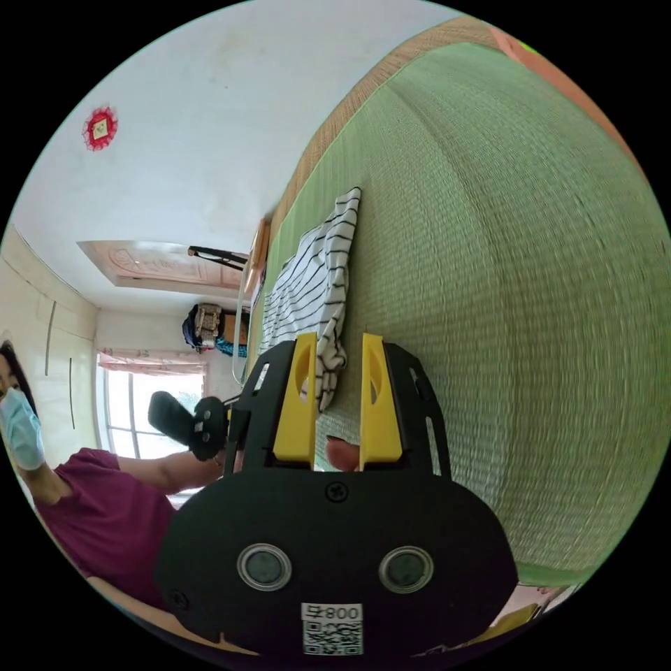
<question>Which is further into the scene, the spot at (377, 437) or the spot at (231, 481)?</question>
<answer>spot at (377, 437)</answer>
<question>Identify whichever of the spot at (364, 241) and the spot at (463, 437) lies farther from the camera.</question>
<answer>spot at (364, 241)</answer>
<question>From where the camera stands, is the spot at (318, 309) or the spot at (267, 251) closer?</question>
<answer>spot at (318, 309)</answer>
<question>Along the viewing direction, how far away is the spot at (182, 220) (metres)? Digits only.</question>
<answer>0.883</answer>
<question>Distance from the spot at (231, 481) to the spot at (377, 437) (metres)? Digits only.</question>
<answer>0.052</answer>
